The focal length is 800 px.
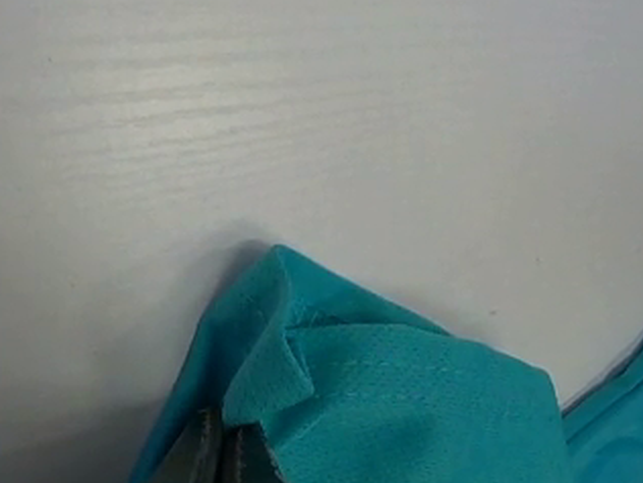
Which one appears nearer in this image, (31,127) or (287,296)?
(31,127)

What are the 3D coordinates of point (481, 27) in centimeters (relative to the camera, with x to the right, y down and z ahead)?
(3.9, -5.2, 20.7)

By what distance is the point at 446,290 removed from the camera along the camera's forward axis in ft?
0.67

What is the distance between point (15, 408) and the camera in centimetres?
12.0

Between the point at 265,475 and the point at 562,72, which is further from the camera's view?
the point at 562,72

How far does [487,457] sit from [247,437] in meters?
0.09

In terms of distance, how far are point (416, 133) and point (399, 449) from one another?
0.07 m

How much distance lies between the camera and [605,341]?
277 mm

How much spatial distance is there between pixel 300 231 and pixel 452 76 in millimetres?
62

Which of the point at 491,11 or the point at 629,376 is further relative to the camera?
the point at 629,376

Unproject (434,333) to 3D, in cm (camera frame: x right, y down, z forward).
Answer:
(2.5, 2.0, 17.7)

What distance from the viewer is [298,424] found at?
5.97 inches

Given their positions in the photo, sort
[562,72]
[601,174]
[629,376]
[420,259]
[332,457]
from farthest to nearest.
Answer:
[629,376] > [601,174] > [562,72] > [420,259] > [332,457]

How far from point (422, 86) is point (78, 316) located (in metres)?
0.10

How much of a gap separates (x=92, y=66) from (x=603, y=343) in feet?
0.68

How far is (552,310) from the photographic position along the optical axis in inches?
9.70

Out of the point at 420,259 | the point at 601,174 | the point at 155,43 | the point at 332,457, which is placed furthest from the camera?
the point at 601,174

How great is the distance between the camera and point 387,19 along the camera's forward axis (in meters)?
0.18

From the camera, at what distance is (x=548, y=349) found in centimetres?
24.6

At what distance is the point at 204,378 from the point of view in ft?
0.48

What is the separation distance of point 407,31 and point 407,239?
46 millimetres

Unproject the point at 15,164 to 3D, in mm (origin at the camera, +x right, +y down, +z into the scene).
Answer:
(-46, -12, 119)

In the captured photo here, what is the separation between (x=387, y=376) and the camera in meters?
0.17
